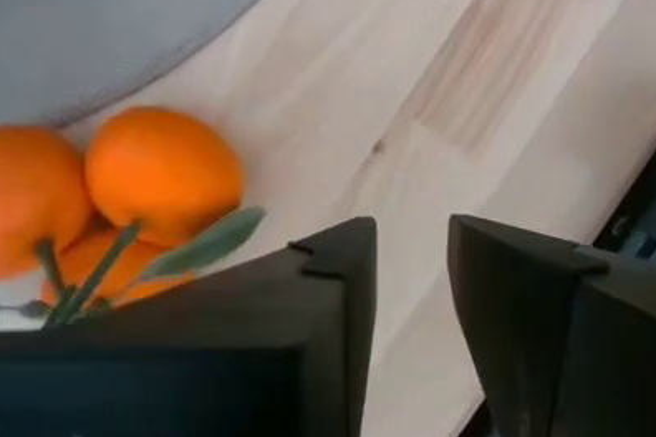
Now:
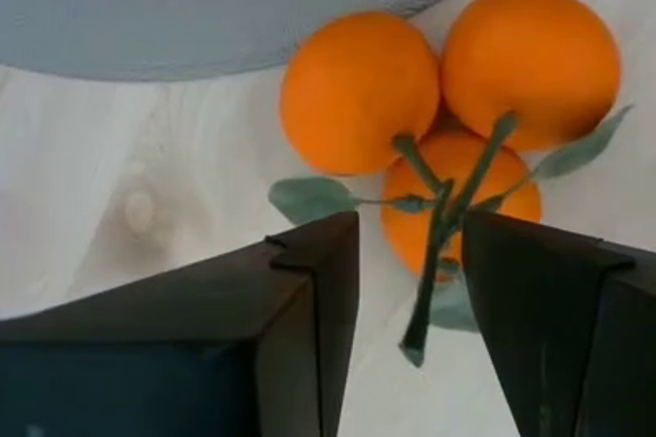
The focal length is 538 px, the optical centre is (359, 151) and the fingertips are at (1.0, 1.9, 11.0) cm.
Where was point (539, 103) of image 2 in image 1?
[160, 212]
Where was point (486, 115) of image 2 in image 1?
[117, 221]
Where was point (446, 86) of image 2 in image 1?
[89, 192]
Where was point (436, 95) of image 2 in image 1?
[78, 201]
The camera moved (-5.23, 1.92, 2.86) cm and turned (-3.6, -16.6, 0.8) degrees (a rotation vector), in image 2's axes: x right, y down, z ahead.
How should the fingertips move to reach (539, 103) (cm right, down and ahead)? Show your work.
Same point in image 1: (160, 212)
Lens distortion: small
Without the rotation = (160, 212) rotated by (3.6, 16.6, -0.8) degrees = (325, 177)
Disparity in x = 325 - 539 = -214 px
Pixels from centre = 325 - 359 = -34 px
Depth = (focal length × move right - pixels from centre × move ahead) / disparity = (538 × (-5.23) - (-34) × 2.86) / (-214) = (-2813.74 - (-97.24)) / (-214) = -2716.5 / (-214) = 12.7 cm
Right of the camera = (x - centre x) × depth / focal length = (539 - 359) × 12.7 / 538 = 4.2 cm
Down from the camera = (y - centre y) × depth / focal length = (103 - 151) × 12.7 / 538 = -1.1 cm
From the fingertips = (right, down, depth) - fingertips = (4.2, -1.1, 12.7) - (1.0, 1.9, 11.0) = (3.2, -3.0, 1.7) cm
Between the fingers? no
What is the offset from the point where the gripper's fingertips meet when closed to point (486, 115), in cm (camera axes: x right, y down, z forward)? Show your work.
Same point in image 1: (117, 221)
Lens distortion: small
Without the rotation = (117, 221) rotated by (3.6, 16.6, -0.8) degrees = (289, 185)
Disparity in x = 289 - 486 = -197 px
Pixels from centre = 289 - 359 = -70 px
Depth = (focal length × move right - pixels from centre × move ahead) / disparity = (538 × (-5.23) - (-70) × 2.86) / (-197) = (-2813.74 - (-200.2)) / (-197) = -2613.54 / (-197) = 13.3 cm
Right of the camera = (x - centre x) × depth / focal length = (486 - 359) × 13.3 / 538 = 3.1 cm
Down from the camera = (y - centre y) × depth / focal length = (115 - 151) × 13.3 / 538 = -0.9 cm
From the fingertips = (right, down, depth) - fingertips = (3.1, -0.9, 13.3) - (1.0, 1.9, 11.0) = (2.1, -2.8, 2.3) cm
Between the fingers? no
